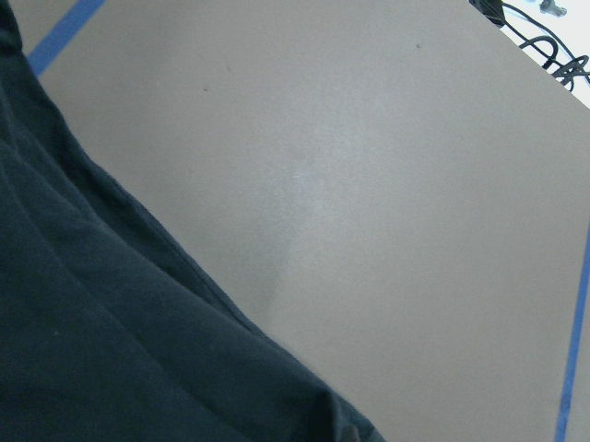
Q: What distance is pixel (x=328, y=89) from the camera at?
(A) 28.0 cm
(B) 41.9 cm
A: (A)
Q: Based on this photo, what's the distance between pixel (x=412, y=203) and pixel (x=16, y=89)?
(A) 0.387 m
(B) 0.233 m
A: (B)
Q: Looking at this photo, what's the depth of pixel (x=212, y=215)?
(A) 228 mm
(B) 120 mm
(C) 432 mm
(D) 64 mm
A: (A)
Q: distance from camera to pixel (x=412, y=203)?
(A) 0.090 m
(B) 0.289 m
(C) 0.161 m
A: (B)
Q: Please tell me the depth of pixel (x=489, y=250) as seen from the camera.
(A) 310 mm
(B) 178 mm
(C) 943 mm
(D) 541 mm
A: (A)
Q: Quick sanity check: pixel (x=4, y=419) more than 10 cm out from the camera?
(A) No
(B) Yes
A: (B)
